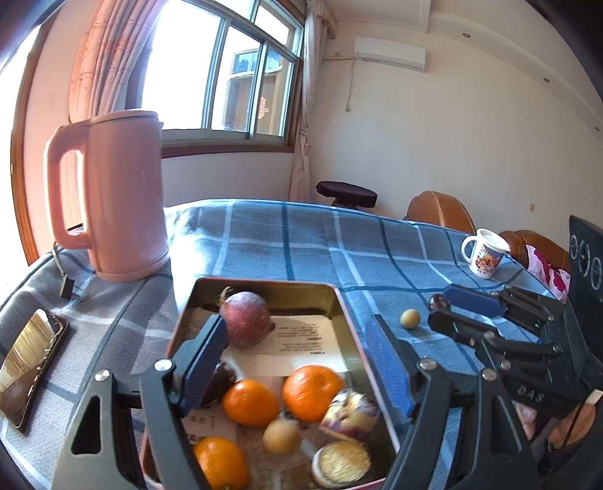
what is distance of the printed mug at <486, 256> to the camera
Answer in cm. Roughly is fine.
approximately 40 cm
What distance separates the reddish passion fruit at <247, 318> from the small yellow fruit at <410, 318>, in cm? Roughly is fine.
approximately 20 cm
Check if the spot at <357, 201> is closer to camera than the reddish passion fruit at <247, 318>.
no
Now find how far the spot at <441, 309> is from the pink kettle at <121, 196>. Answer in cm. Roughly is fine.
approximately 35 cm
